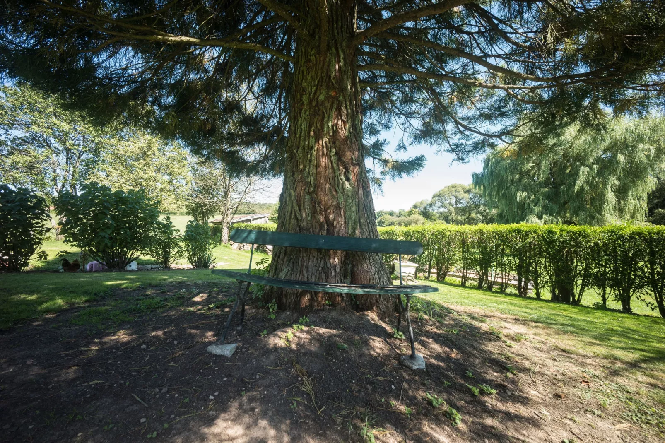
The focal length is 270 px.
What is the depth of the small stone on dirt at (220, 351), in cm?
216.8
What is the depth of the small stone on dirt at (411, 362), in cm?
222.9
